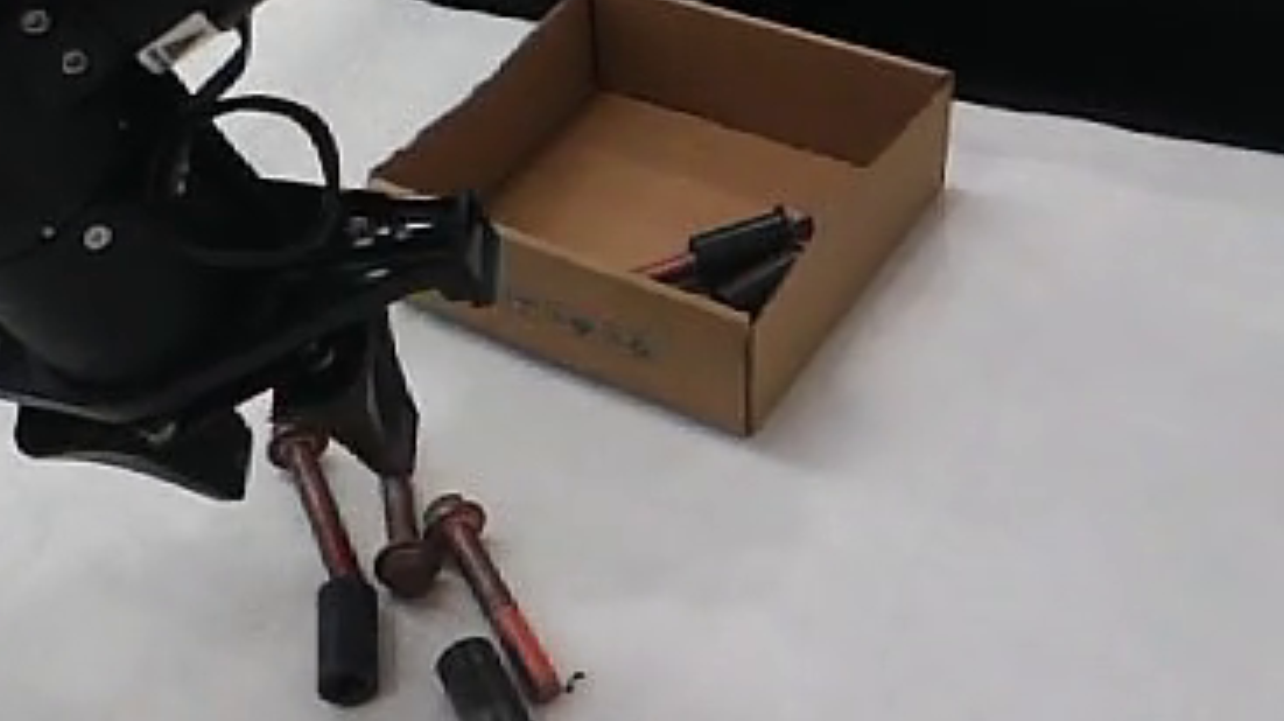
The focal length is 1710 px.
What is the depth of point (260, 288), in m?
0.38
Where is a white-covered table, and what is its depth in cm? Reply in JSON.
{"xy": [1212, 558], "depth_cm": 49.5}
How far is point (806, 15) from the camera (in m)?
0.73
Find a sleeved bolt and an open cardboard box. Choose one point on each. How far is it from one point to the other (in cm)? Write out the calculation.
Sleeved bolt: at (739, 250), depth: about 57.4 cm
Open cardboard box: at (600, 316), depth: about 54.1 cm
Offset across the image: about 5.3 cm
Depth offset = 57.4 - 54.1 = 3.3 cm
Distance = sqrt(offset across the image^2 + depth offset^2) = sqrt(5.3^2 + 3.3^2) = 6.2 cm
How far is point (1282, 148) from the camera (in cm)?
65.4
